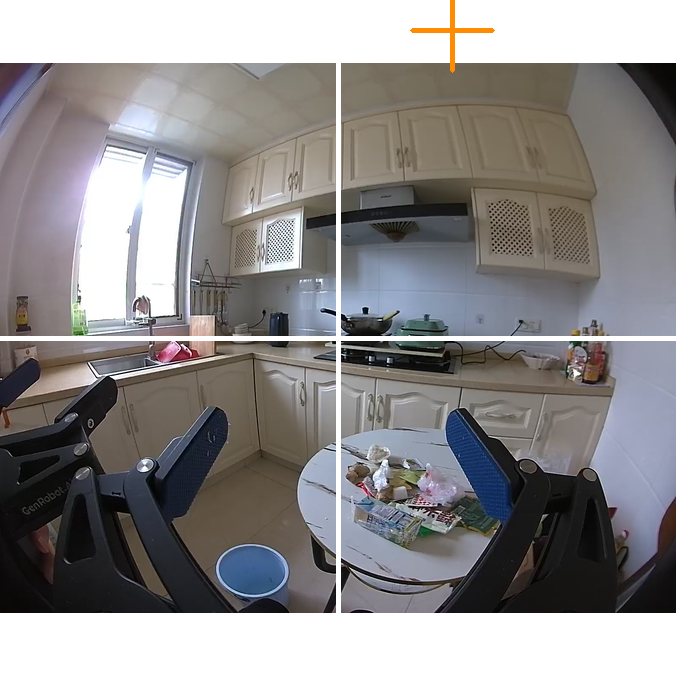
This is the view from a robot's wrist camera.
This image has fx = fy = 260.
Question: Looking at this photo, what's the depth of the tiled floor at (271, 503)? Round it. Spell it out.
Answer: one hundred twenty-six centimetres

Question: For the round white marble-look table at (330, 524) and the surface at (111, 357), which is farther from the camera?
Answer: the surface at (111, 357)

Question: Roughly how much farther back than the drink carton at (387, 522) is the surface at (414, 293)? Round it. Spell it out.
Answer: one hundred thirty-two centimetres

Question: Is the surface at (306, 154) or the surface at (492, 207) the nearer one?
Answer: the surface at (492, 207)

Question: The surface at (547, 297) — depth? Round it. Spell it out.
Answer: one hundred twenty-four centimetres

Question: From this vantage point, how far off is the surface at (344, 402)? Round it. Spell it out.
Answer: one hundred thirty-two centimetres

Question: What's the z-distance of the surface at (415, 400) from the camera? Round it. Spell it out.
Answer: one hundred fourteen centimetres

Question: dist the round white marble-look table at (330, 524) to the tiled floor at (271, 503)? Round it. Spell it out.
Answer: one hundred fifteen centimetres

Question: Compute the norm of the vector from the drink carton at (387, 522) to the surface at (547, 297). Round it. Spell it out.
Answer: one hundred sixty-four centimetres

